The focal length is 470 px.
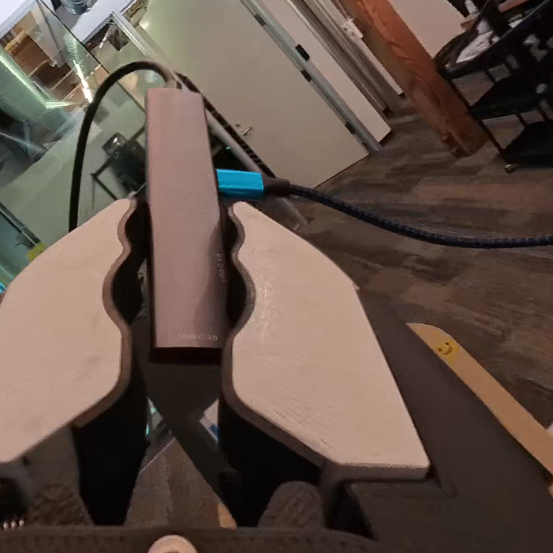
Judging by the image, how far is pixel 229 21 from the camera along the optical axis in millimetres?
3945

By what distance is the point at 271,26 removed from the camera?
3919 millimetres

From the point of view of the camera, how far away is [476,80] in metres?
4.08

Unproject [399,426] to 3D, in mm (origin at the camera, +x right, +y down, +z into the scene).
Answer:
(16, 21, 75)

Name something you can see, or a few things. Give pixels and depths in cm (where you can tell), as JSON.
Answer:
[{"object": "dark grey hub", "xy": [182, 213], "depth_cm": 12.7}, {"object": "blue braided cable", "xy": [475, 243]}]

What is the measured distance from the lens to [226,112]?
4563 millimetres

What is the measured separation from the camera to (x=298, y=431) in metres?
0.07

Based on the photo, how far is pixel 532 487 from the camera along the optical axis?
7.1 cm

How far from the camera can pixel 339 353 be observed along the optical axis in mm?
85

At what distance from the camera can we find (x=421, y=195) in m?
3.24
